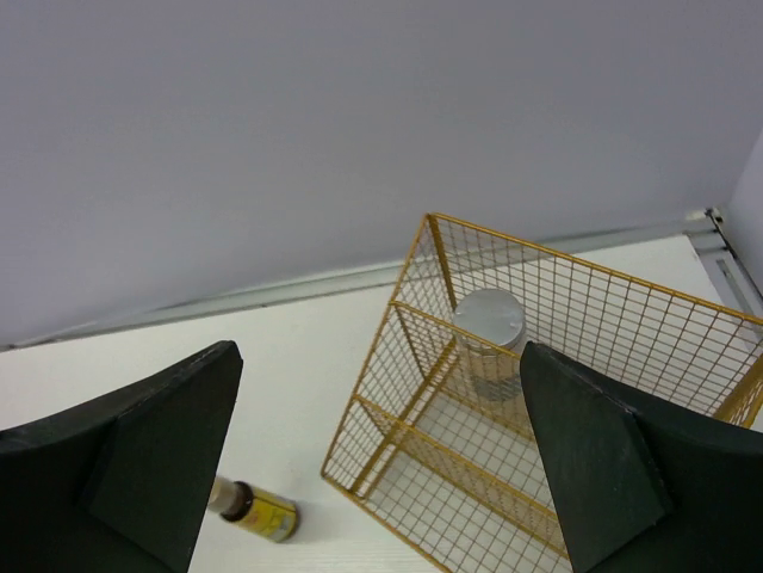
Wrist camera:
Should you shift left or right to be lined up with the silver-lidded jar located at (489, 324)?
right

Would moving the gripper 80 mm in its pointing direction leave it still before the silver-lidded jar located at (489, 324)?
Yep.

